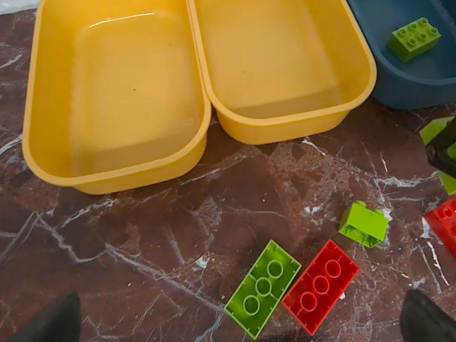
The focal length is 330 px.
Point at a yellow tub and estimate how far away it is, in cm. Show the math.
Pixel: (281, 47)
Opposite edges: (198, 51), (355, 19)
Size in pixels = √((355 - 198)² + (51 - 19)²) = 160 px
Actual size ≈ 17.9 cm
Distance = focal length · actual size / size in pixels = 330 · 17.9 / 160 = 36.9 cm
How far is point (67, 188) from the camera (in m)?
0.328
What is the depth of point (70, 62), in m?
0.386
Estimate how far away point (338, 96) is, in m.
0.363
